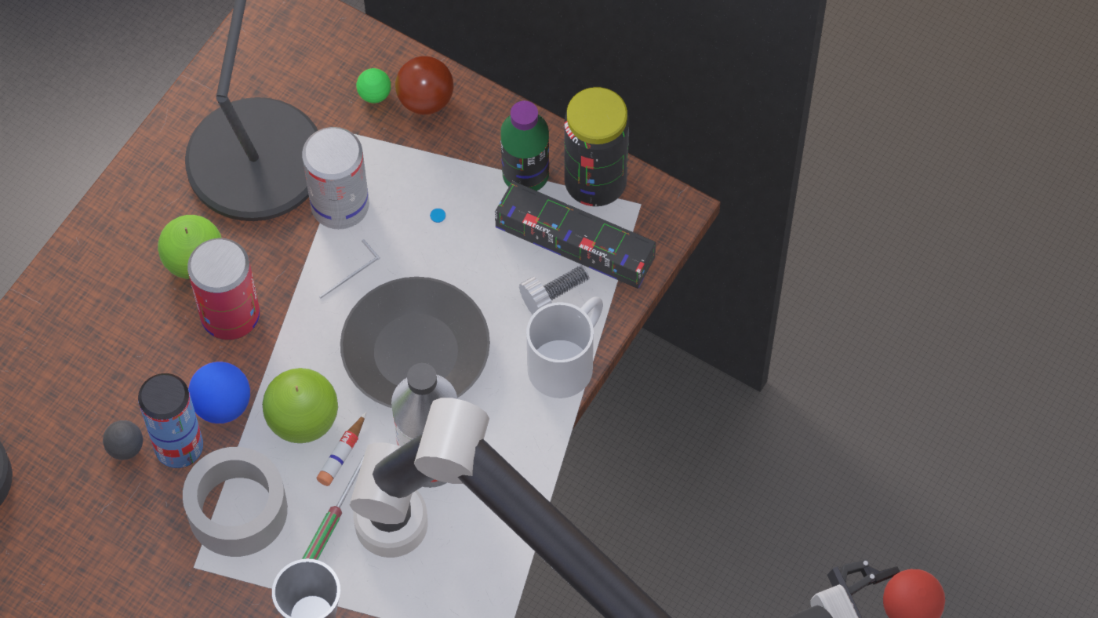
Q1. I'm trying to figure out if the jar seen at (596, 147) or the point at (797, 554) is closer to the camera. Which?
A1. The jar seen at (596, 147)

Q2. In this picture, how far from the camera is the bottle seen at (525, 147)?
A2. 9.8 feet

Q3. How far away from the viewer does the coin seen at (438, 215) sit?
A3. 10.1 feet

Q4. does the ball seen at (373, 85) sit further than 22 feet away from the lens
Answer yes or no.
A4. No

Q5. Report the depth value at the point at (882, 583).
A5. 12.3 feet

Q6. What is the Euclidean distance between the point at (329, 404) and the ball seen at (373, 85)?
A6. 1.4 feet

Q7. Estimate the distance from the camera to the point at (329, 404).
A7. 9.5 feet

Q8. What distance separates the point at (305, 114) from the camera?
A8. 10.2 feet

